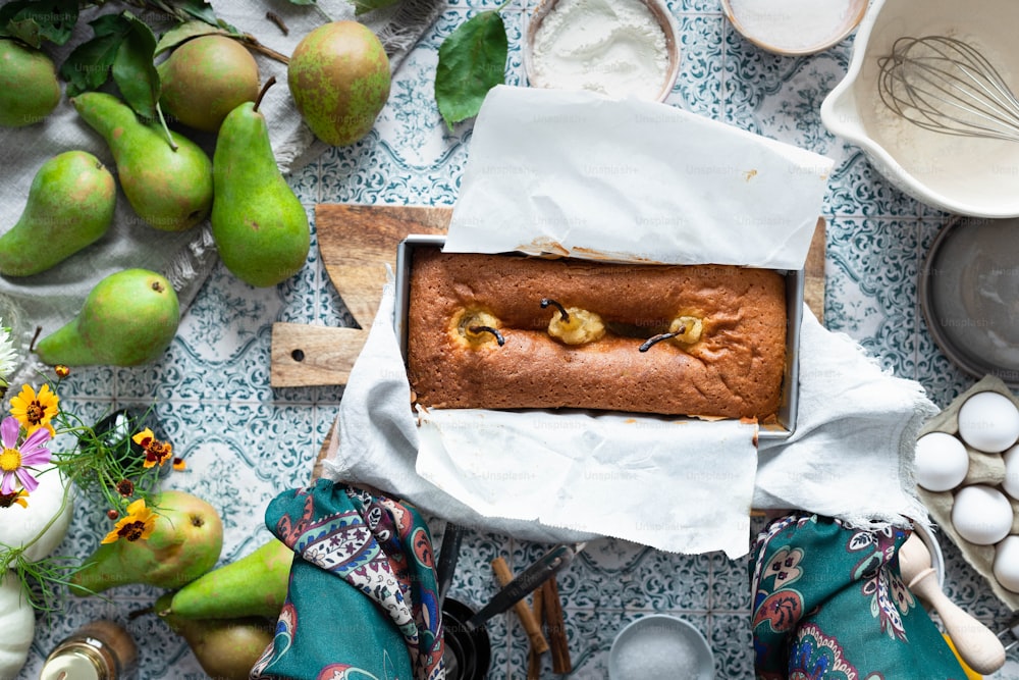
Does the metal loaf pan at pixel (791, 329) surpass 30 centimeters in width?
no
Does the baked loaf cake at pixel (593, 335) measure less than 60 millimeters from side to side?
no
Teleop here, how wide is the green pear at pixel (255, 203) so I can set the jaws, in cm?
about 6.5 centimeters
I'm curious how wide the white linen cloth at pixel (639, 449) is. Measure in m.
about 0.394 meters
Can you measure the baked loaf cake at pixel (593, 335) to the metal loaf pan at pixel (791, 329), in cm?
about 14.4 centimeters
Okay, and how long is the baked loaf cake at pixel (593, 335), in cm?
about 27.5 centimeters
